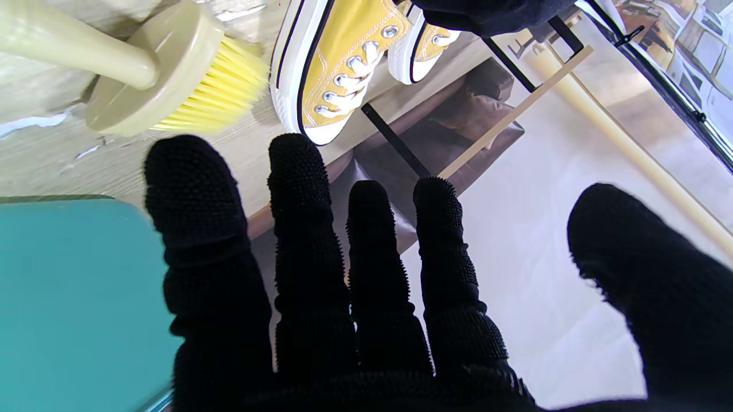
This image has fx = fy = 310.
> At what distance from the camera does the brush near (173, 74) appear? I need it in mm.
156 millimeters
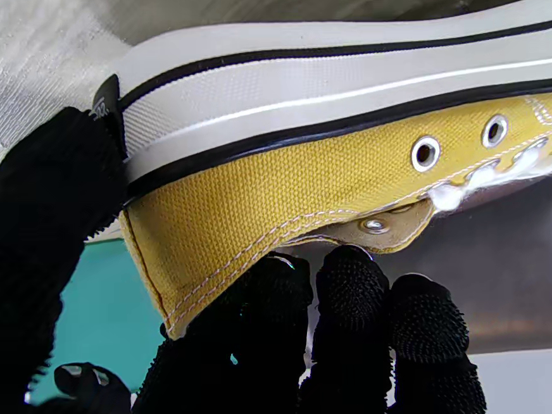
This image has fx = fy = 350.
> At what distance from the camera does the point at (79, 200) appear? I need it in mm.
68 millimeters
